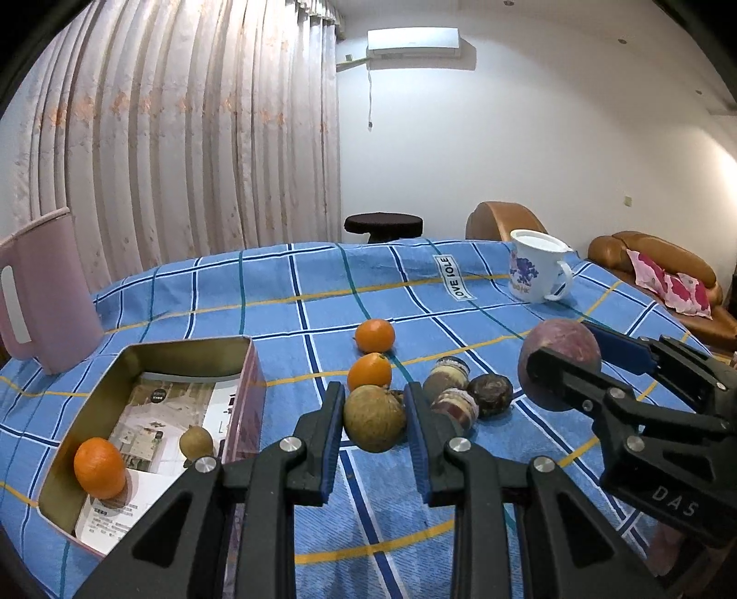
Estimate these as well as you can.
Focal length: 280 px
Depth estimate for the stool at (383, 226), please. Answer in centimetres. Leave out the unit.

202.3

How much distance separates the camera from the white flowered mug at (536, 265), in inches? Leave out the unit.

14.2

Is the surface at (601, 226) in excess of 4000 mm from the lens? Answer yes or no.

no

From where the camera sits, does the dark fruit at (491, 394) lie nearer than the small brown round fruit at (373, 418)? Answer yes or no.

no

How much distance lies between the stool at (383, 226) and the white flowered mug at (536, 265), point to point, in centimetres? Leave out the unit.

177.2

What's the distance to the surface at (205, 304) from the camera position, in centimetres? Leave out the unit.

35.2

